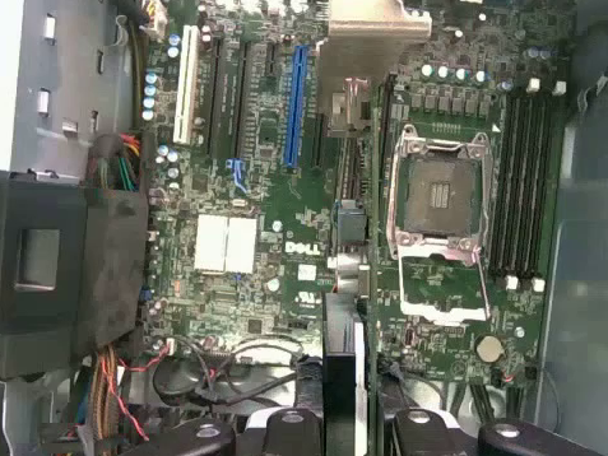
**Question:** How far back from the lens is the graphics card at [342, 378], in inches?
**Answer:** 5.2 inches

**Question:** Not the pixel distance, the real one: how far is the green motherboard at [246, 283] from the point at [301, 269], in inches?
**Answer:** 1.7 inches

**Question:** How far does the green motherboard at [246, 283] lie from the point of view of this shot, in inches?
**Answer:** 15.2 inches

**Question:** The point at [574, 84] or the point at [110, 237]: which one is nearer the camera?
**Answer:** the point at [110, 237]

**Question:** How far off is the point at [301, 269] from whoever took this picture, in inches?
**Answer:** 15.1 inches

